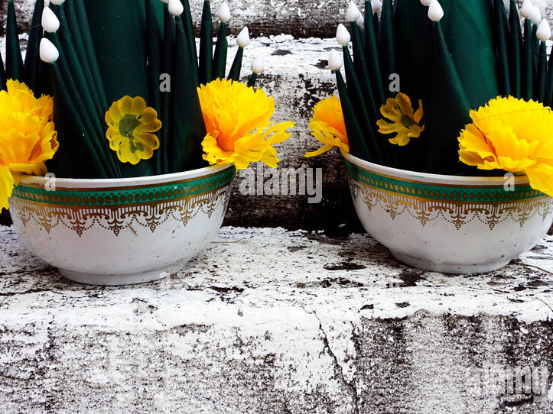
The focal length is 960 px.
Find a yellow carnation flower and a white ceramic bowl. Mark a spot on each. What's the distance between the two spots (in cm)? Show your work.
Yellow carnation flower: at (1, 144), depth: about 52.3 cm
White ceramic bowl: at (120, 223), depth: about 53.9 cm
Offset across the image: about 7.5 cm
Depth offset = 53.9 - 52.3 = 1.6 cm
Straight-line distance = sqrt(offset across the image^2 + depth offset^2) = sqrt(7.5^2 + 1.6^2) = 7.7 cm
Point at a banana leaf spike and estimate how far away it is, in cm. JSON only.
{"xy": [152, 59], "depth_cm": 54.4}
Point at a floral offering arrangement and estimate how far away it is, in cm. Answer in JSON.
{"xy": [110, 50], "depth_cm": 53.9}
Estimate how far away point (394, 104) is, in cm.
57.4
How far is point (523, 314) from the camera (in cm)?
54.6
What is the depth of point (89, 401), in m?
0.53
